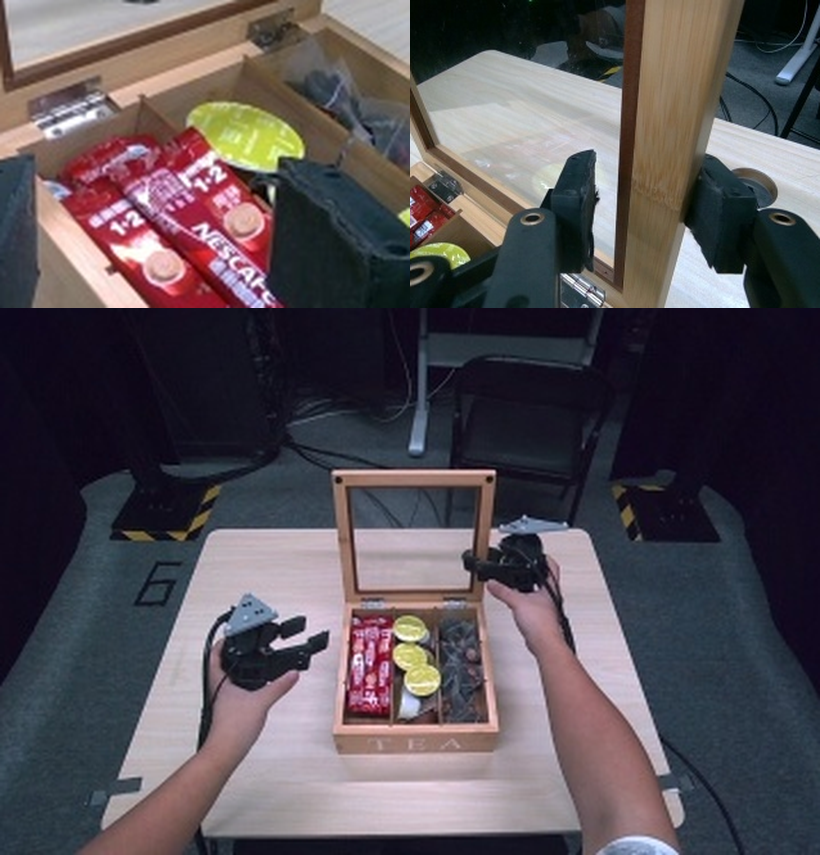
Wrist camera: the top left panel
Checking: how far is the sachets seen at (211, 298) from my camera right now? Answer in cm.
About 20.3 cm from the camera.
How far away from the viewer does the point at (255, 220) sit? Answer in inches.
Looks like 9.0 in.
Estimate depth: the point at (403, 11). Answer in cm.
Its depth is about 55.9 cm.
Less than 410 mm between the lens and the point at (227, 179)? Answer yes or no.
Yes.
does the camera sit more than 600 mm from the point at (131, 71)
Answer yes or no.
No.
